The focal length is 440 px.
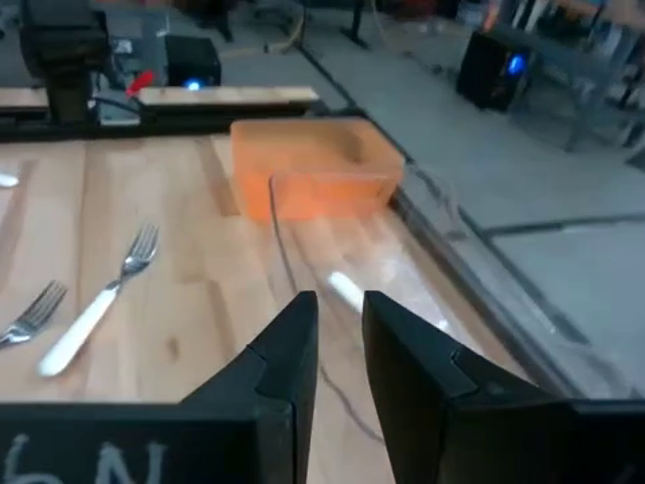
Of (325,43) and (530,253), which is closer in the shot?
(530,253)

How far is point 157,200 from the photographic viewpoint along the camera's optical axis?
488mm

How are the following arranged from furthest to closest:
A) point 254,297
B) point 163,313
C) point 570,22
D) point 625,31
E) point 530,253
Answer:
point 570,22, point 625,31, point 530,253, point 254,297, point 163,313

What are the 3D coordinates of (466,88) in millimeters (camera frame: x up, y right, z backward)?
(1191, 1115, -3404)

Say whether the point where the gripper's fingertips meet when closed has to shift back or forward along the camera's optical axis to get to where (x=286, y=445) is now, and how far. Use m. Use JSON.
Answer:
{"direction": "back", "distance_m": 0.061}

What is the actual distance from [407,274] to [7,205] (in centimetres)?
42.3

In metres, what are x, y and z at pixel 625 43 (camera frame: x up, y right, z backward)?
(1.193, 1.823, -2.661)

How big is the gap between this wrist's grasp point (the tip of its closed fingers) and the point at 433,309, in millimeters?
328

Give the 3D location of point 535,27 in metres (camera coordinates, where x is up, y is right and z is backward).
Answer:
(1.548, 1.536, -3.174)

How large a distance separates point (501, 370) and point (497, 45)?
3560 mm

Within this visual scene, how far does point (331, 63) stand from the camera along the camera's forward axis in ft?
12.137

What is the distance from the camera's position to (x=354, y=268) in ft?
1.474

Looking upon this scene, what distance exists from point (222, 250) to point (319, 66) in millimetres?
3465

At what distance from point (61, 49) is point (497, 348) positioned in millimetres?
566

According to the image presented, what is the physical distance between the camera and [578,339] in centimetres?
157.4

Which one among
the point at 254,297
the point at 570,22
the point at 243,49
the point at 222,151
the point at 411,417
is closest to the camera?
the point at 411,417

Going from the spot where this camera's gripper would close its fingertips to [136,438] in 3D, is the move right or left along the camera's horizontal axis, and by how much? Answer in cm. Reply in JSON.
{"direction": "left", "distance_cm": 2.1}

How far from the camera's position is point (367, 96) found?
10.511 feet

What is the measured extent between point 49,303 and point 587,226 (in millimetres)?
2403

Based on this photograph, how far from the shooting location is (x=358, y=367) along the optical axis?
1.162ft

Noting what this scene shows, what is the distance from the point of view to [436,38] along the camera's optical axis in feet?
15.613

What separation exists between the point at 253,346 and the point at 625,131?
3888mm

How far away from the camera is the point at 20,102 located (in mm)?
609

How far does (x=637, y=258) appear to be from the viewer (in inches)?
79.97

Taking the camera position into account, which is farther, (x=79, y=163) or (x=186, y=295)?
(x=79, y=163)

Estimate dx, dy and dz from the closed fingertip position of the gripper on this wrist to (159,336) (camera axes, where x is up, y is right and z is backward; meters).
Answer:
(-0.058, -0.137, -0.236)

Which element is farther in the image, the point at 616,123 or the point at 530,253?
the point at 616,123
